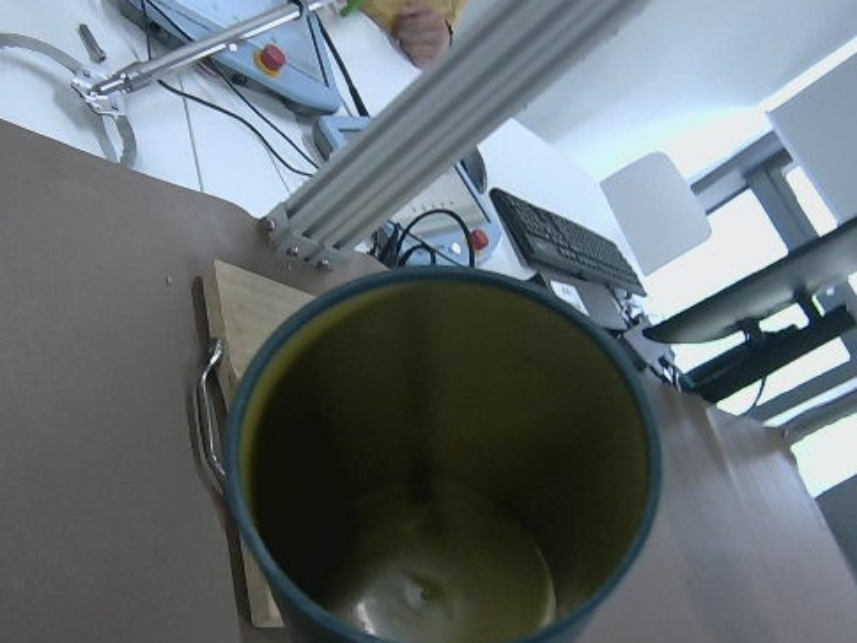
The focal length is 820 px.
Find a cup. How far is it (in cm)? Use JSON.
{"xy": [443, 441], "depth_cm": 19.6}
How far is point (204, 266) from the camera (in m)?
0.568
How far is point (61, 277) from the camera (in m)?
0.470
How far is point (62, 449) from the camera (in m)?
0.415
